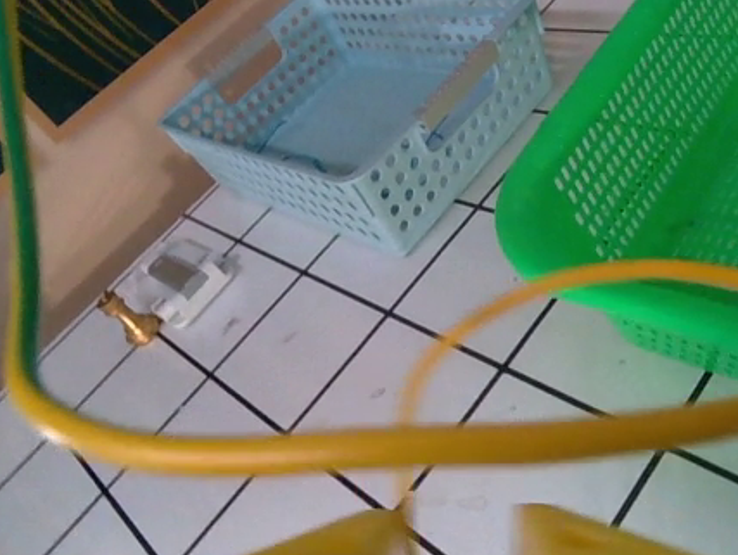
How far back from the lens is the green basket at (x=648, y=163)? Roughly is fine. 372 millimetres
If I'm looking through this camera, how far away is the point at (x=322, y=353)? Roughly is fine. 454 millimetres
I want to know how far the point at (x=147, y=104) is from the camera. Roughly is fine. 704 millimetres
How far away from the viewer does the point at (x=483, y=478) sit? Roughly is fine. 338 millimetres
